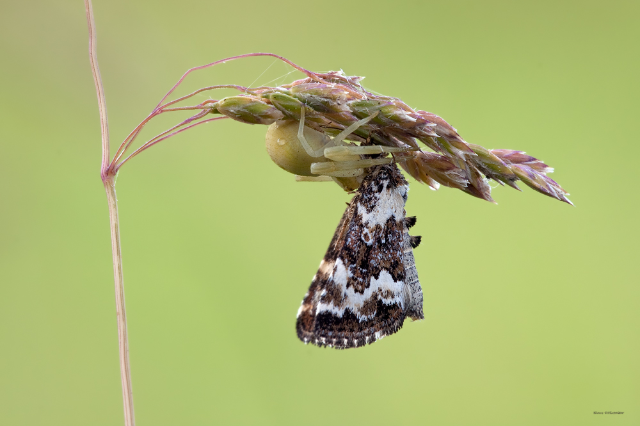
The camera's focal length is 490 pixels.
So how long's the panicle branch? 2.4 cm
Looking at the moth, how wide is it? 0.7 cm
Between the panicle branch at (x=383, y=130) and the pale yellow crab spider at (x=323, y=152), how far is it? 0.4 cm
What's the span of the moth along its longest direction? 1.2 cm
